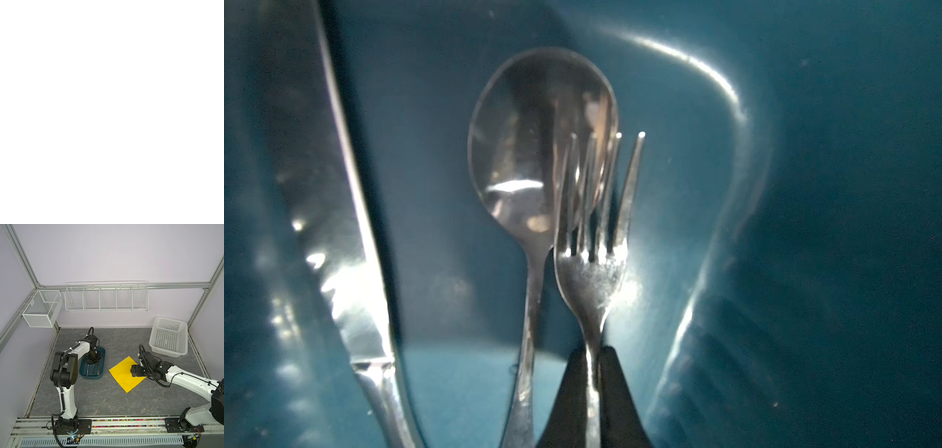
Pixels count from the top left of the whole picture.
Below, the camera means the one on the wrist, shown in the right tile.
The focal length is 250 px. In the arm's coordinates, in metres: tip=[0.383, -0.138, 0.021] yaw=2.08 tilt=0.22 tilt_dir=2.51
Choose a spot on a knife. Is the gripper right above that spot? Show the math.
Knife: at (352, 272)
Where the gripper would land: (581, 351)
Gap right in the picture ≈ -0.065 m
Gap up in the picture ≈ 0.044 m
Picture right, in the arm's axes = (cos(yaw), sin(yaw)) = (cos(2.08), sin(2.08)) = (-0.487, 0.873)
Picture up, in the arm's axes = (-sin(yaw), cos(yaw)) = (-0.873, -0.487)
Move = gap right × picture right + gap up × picture up = -0.065 × (-0.487, 0.873) + 0.044 × (-0.873, -0.487) = (-0.007, -0.078) m
New position = tip + move = (0.383, -0.138) + (-0.007, -0.078) = (0.376, -0.216) m
Distance to move = √((-0.007)² + (-0.078)²) = 0.078 m
Lined up (within 0.02 m)? 0.078 ≥ 0.02, so no
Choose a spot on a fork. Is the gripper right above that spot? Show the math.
Fork: at (591, 272)
Where the gripper would land: (581, 351)
Gap right in the picture ≈ 0.002 m
Gap up in the picture ≈ 0.039 m
Picture right, in the arm's axes = (cos(yaw), sin(yaw)) = (cos(2.08), sin(2.08)) = (-0.487, 0.873)
Picture up, in the arm's axes = (-sin(yaw), cos(yaw)) = (-0.873, -0.487)
Move = gap right × picture right + gap up × picture up = 0.002 × (-0.487, 0.873) + 0.039 × (-0.873, -0.487) = (-0.035, -0.017) m
New position = tip + move = (0.383, -0.138) + (-0.035, -0.017) = (0.348, -0.155) m
Distance to move = √((-0.035)² + (-0.017)²) = 0.039 m
Lined up (within 0.02 m)? 0.039 ≥ 0.02, so no
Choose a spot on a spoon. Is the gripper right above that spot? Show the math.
Spoon: at (535, 135)
Where the gripper would land: (581, 351)
Gap right in the picture ≈ -0.013 m
Gap up in the picture ≈ 0.077 m
Picture right, in the arm's axes = (cos(yaw), sin(yaw)) = (cos(2.08), sin(2.08)) = (-0.487, 0.873)
Picture up, in the arm's axes = (-sin(yaw), cos(yaw)) = (-0.873, -0.487)
Move = gap right × picture right + gap up × picture up = -0.013 × (-0.487, 0.873) + 0.077 × (-0.873, -0.487) = (-0.061, -0.049) m
New position = tip + move = (0.383, -0.138) + (-0.061, -0.049) = (0.322, -0.187) m
Distance to move = √((-0.061)² + (-0.049)²) = 0.078 m
Lined up (within 0.02 m)? 0.078 ≥ 0.02, so no
